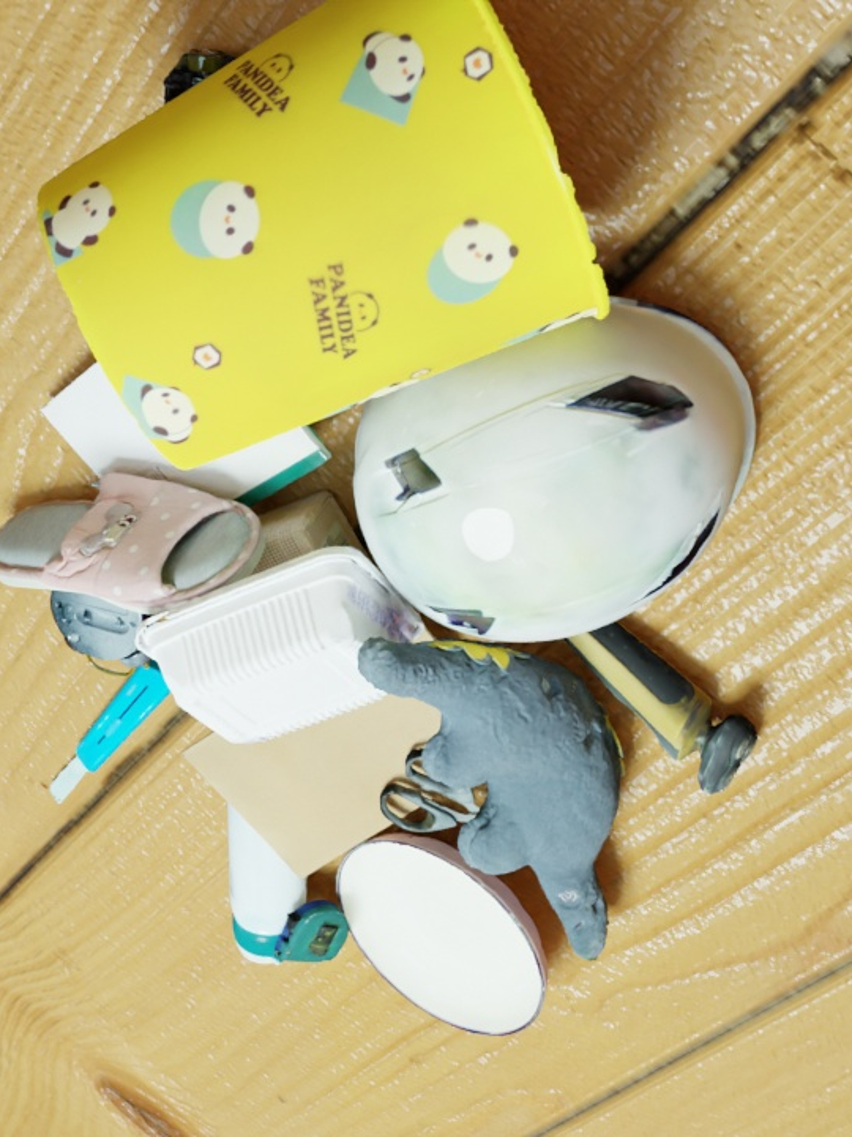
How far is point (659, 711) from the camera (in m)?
0.974
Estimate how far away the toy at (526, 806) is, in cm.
102.3
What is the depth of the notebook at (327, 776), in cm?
109.2
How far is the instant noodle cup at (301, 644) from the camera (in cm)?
98.8
